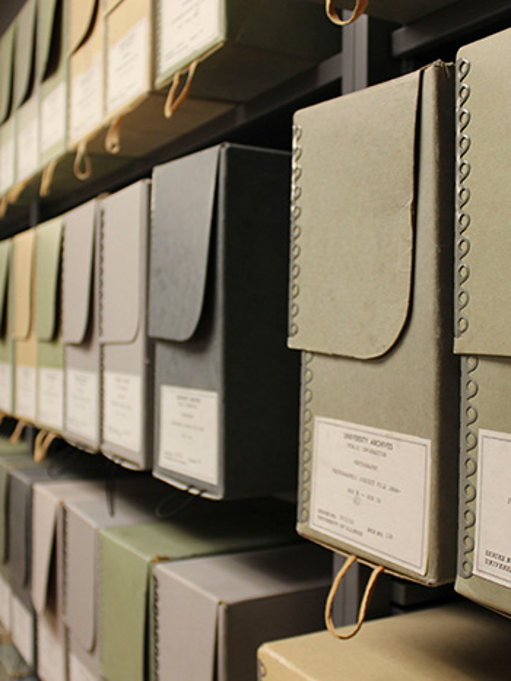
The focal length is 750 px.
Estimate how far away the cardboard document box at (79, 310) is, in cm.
111.4
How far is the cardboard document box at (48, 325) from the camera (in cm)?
126.3
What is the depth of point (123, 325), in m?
0.96
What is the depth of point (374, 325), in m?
0.54
